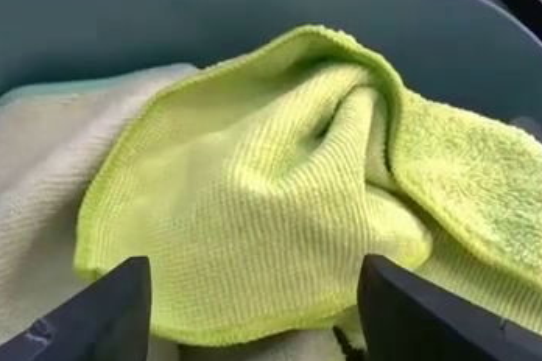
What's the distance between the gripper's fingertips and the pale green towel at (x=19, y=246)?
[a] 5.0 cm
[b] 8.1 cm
[b] 8.1 cm
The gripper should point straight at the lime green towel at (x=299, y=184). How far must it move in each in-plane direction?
Right: 1.2 cm, then up: 1.0 cm
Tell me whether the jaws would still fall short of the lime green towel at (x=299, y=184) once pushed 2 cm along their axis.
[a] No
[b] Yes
[b] Yes
